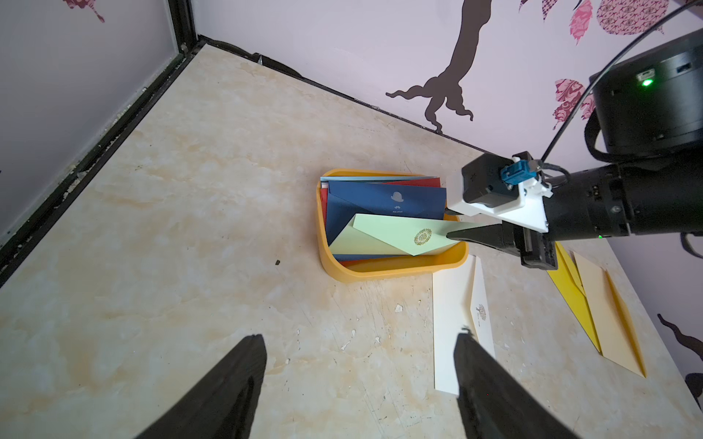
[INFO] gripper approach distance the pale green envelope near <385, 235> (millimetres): 208
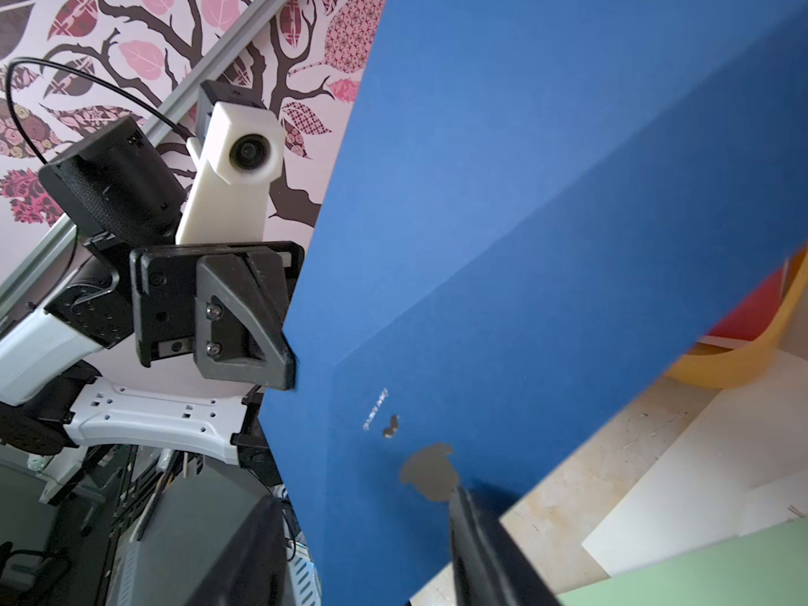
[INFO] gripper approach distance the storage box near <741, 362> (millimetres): 174
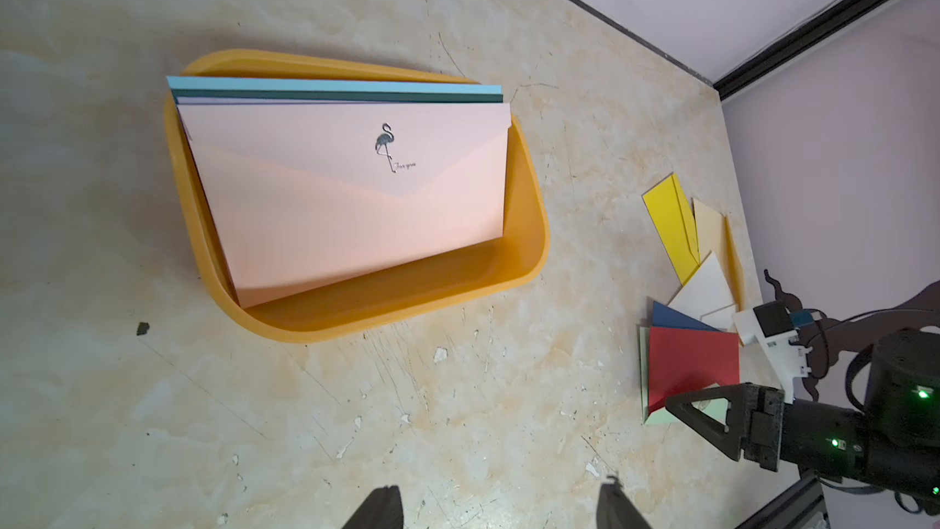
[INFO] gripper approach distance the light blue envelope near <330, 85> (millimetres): 195
